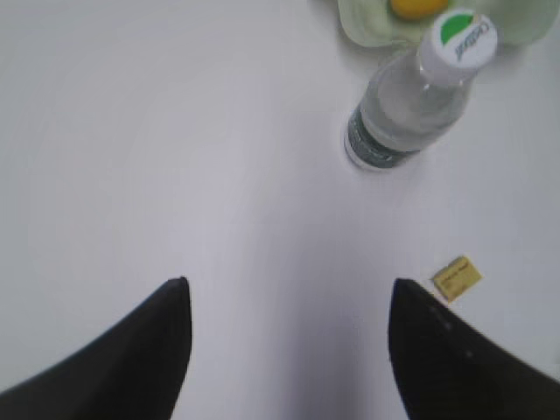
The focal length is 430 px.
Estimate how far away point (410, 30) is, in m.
0.37
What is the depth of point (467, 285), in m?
0.34
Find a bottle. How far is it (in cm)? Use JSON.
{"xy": [416, 95], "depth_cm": 24.5}
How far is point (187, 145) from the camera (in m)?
0.36
